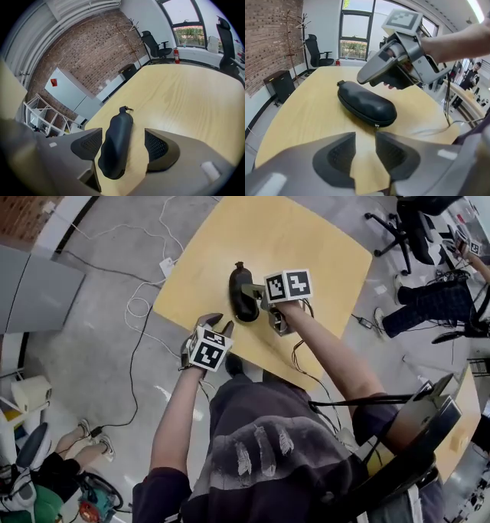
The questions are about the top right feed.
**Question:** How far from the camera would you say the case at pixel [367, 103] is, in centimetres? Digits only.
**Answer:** 14.5

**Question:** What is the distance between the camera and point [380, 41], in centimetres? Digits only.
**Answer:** 197.6

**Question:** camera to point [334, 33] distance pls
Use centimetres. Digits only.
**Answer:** 153.0

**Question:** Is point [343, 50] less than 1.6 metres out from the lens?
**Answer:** No.

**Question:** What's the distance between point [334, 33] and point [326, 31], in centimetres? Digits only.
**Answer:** 23.8

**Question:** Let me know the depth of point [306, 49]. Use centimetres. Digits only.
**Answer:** 159.1

